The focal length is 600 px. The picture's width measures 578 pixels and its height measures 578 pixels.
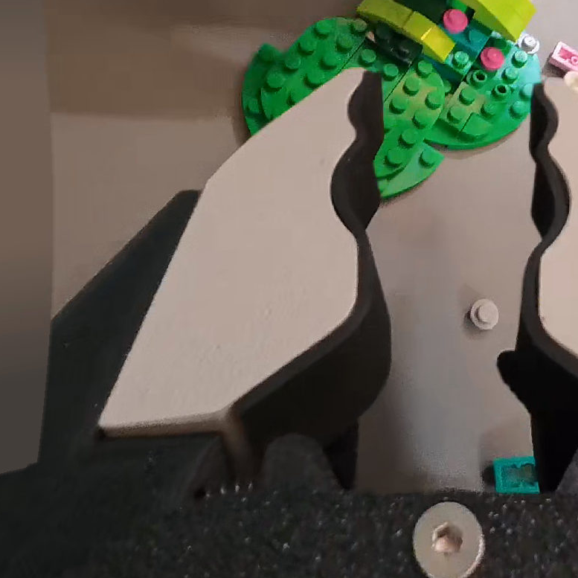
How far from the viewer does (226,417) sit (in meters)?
0.071

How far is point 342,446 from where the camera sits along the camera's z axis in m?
0.157

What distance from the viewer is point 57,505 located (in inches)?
2.73

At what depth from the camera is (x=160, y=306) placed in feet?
0.273

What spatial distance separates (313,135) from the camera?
0.337ft

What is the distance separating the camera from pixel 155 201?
169 mm

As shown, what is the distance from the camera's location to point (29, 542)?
0.068m

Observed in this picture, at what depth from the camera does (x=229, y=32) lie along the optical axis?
18.0 centimetres
